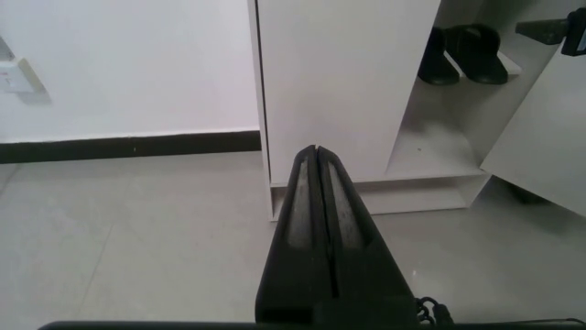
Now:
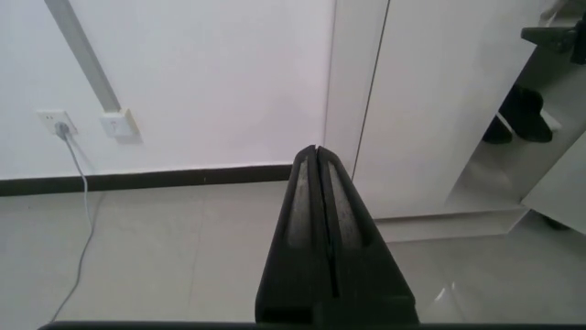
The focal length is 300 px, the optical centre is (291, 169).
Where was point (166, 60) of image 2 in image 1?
out of view
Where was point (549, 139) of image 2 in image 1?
[505, 81]
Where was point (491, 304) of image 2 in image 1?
[445, 286]
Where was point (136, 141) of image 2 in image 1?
[43, 100]
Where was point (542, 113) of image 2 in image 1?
[499, 55]
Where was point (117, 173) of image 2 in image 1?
[30, 141]
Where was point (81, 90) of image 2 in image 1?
out of view
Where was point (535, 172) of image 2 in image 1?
[494, 129]
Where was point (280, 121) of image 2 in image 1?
[207, 78]
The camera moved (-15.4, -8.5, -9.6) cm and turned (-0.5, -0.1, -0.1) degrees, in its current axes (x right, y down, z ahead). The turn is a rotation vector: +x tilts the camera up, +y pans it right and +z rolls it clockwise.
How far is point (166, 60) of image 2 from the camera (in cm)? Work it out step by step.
Same point in image 1: out of view, so can't triangulate
Estimated depth ~ 61.6 cm
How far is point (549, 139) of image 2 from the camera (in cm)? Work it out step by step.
Same point in image 1: (505, 81)
Lens distortion: small
Without the rotation = (505, 81) rotated by (0.5, 0.1, 0.1) degrees = (507, 78)
Shift in y = 78 - 139 = -61 px
Pixels from centre = 78 - 169 = -91 px
Depth = (focal length * move down - pixels from centre * move ahead) / shift = (300 * (-8.5) - (-91) * (-9.6)) / (-61) = (-2550 - 873.6) / (-61) = -3423.6 / (-61) = 56.1 cm
